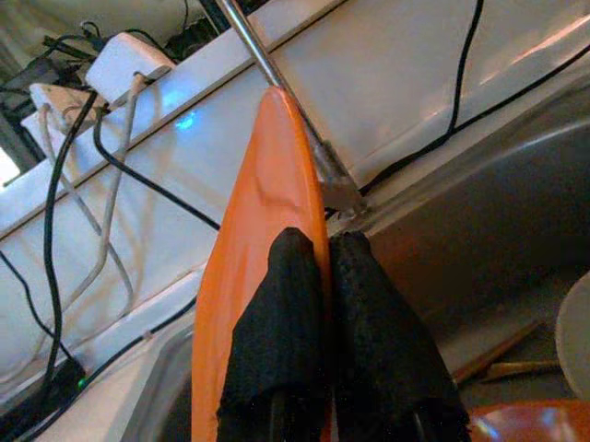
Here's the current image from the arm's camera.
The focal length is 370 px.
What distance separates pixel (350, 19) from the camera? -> 411 millimeters.
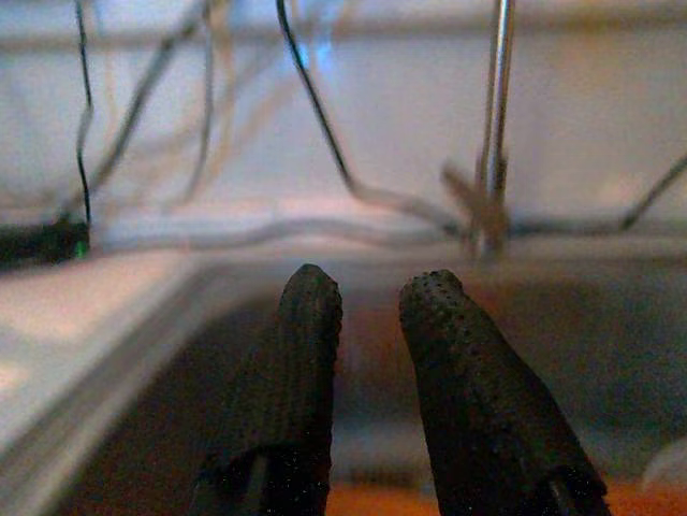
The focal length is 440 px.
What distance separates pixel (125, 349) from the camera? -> 259 millimeters.
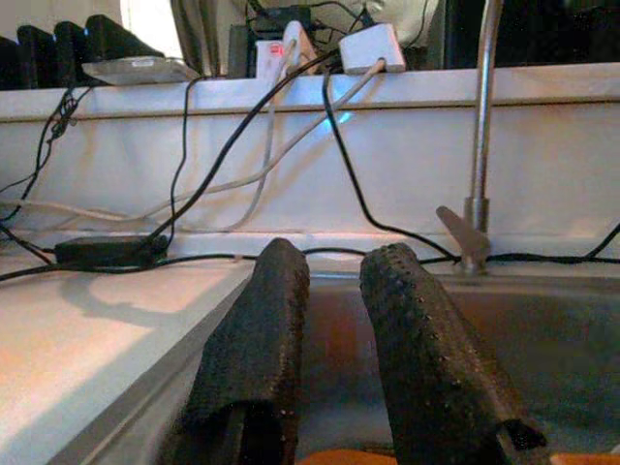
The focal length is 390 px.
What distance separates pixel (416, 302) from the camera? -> 73 millimeters.
